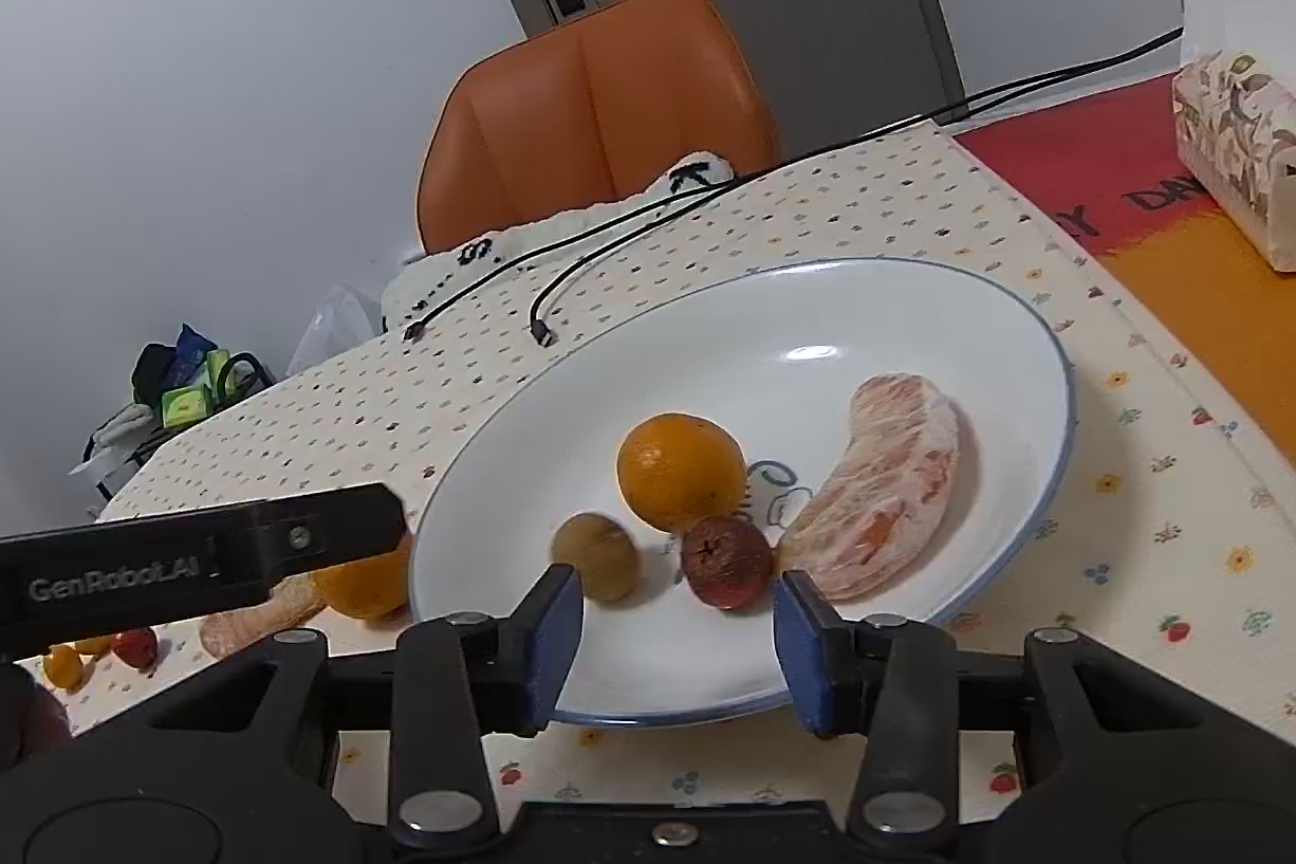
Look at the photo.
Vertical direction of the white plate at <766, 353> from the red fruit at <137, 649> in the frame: up
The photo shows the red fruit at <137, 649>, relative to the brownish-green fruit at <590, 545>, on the left.
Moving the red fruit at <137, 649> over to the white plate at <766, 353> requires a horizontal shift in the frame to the right.
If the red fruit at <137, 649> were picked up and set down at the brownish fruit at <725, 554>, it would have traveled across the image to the right.
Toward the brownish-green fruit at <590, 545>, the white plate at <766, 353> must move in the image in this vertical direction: down.
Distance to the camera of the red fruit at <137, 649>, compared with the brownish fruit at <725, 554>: farther.
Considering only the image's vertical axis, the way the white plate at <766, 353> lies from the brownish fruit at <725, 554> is up.
